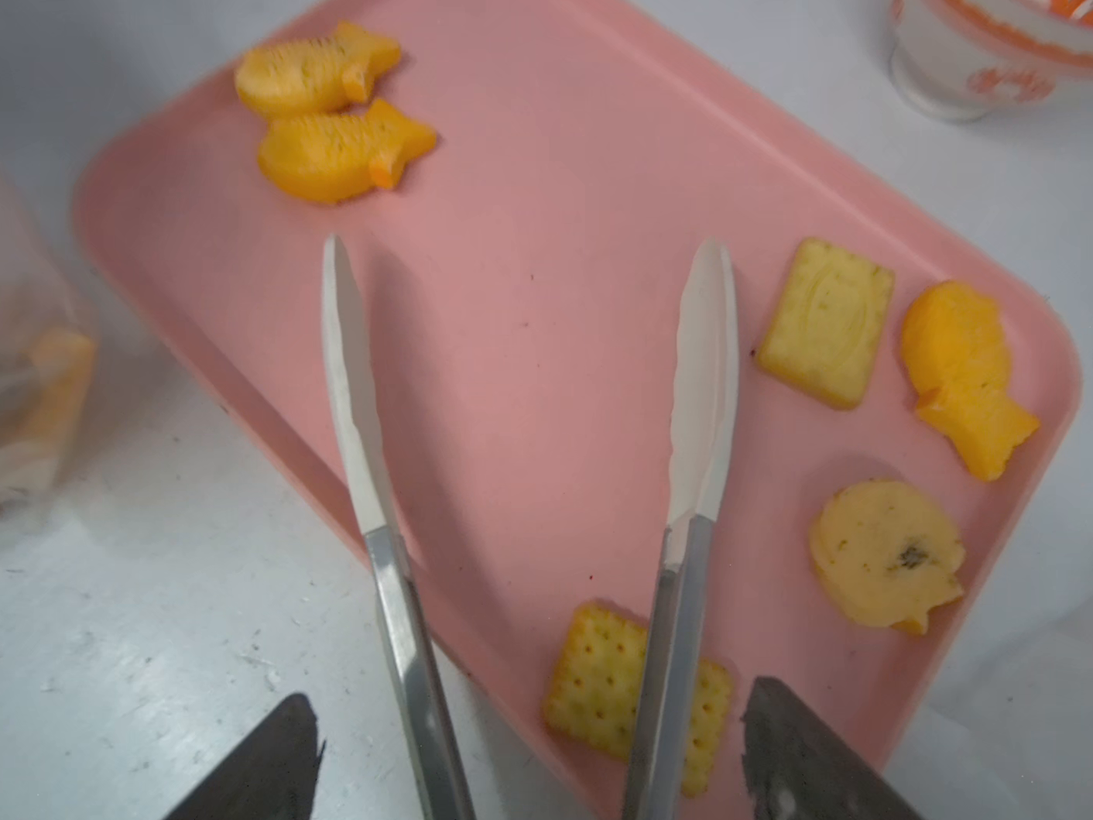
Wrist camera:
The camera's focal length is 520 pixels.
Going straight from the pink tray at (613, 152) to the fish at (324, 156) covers 11.5 cm.
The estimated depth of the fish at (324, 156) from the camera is 18.8 cm.
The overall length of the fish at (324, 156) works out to 6.7 cm.
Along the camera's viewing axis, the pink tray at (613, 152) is 21.6 cm out.
